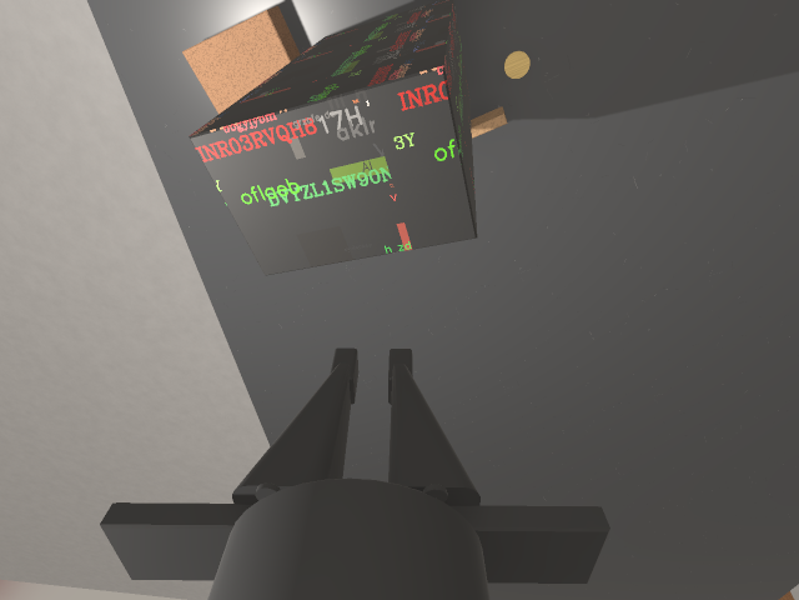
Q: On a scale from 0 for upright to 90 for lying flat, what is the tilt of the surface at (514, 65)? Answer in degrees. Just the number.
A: 90
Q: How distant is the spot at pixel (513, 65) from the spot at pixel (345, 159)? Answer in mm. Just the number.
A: 255
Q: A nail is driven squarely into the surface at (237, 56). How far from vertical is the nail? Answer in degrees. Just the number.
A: 0
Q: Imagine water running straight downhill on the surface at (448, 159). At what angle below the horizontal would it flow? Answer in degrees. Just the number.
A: 0
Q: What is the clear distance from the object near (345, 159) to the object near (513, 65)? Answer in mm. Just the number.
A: 31
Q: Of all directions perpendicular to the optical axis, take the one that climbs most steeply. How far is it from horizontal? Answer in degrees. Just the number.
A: 39
